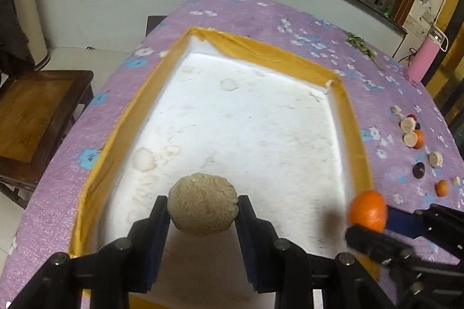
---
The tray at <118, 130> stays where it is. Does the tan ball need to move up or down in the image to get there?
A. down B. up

B

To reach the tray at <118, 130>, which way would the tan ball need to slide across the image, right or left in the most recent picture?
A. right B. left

B

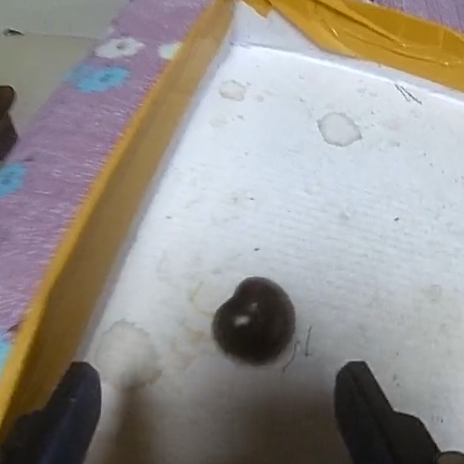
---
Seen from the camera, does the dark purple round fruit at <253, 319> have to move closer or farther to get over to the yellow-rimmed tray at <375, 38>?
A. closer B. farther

B

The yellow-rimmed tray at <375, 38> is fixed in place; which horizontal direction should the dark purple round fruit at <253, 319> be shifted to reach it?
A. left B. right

B

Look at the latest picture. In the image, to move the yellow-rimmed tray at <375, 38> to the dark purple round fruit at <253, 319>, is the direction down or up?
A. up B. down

B

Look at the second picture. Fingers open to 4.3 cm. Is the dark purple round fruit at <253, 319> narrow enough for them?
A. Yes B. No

A

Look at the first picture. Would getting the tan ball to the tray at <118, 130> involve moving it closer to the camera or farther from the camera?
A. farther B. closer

A

